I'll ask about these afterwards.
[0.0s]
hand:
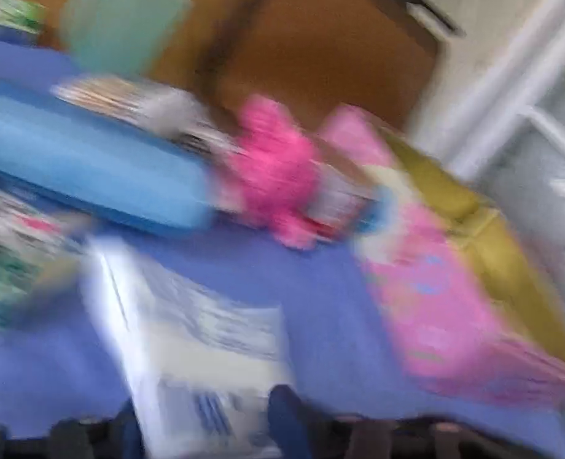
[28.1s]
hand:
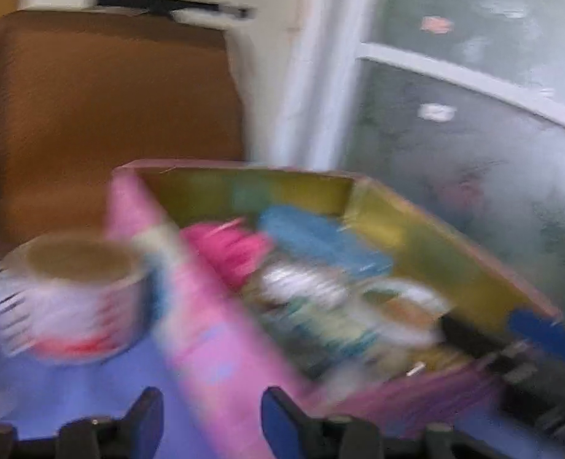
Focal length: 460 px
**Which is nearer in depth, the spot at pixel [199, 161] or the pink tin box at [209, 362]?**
The pink tin box at [209, 362].

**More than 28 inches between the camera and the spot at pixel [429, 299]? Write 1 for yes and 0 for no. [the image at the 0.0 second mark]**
0

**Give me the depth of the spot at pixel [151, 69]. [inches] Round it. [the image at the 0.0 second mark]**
19 inches.

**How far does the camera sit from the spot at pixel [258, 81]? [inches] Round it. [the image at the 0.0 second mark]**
21 inches.

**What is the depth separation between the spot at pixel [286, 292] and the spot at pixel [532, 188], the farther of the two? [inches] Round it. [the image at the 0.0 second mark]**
15 inches.

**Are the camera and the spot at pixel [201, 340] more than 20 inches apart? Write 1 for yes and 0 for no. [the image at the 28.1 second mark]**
0

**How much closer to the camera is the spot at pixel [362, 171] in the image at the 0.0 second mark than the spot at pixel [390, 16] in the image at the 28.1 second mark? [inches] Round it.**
8 inches.

